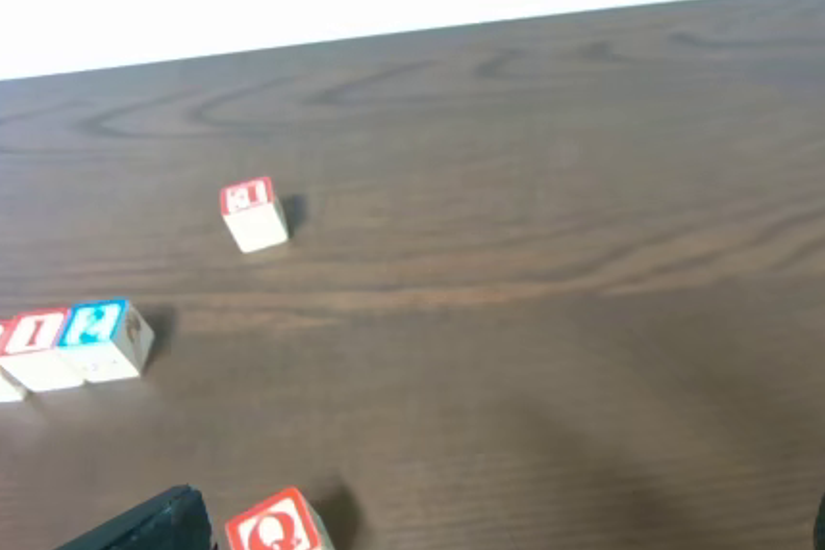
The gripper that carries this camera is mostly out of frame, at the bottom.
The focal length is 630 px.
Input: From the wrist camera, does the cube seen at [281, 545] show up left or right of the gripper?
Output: left
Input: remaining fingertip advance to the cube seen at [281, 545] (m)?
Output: 0.103 m
